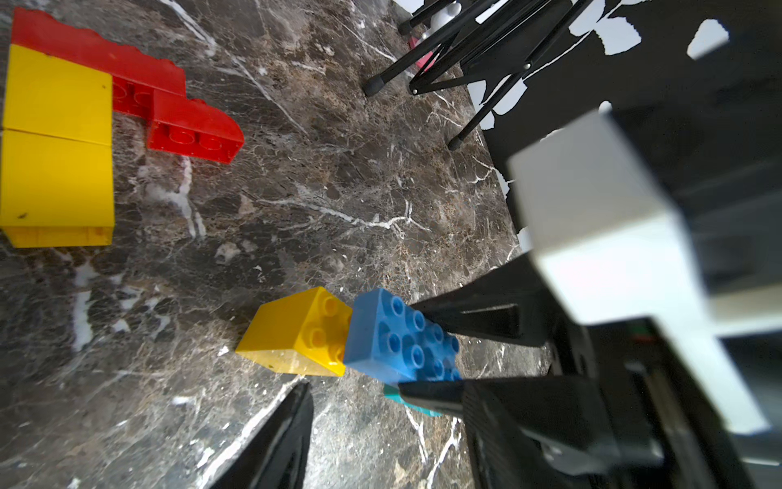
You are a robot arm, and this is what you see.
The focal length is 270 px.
The lateral offset of the yellow brick at (63,87) from the gripper fingertips is 0.15 m to the left.
Going by the hand-eye camera, the hand must shift toward the yellow brick at (63,87) up.
Along where the gripper points, the separation between its tips and the yellow brick at (63,87) is 0.08 m.
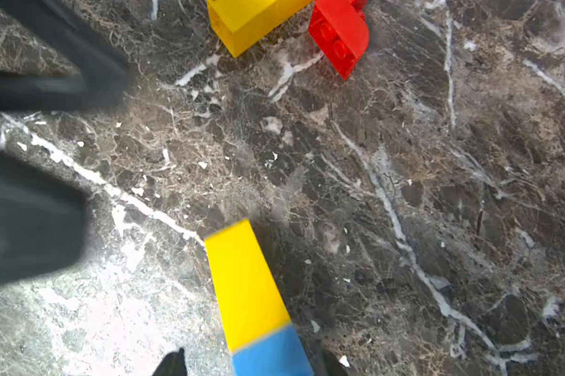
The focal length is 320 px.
Going by the hand-eye camera, the hand must shift toward the blue lego brick at (274,375) down.
Along where the gripper points, the separation between its tips and the small yellow plastic brick at (253,309) is 0.05 m.
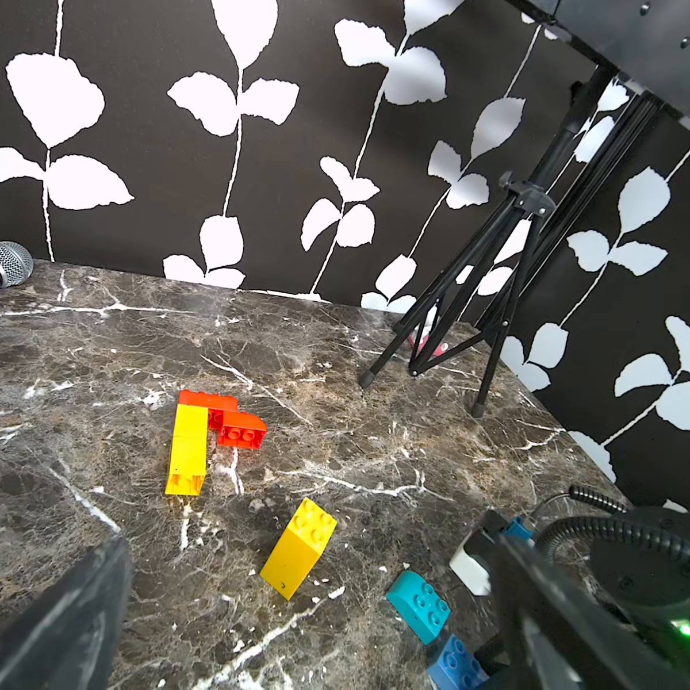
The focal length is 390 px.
Along where the gripper points, the separation between its tips and the yellow brick at (303,540) is 0.13 m.
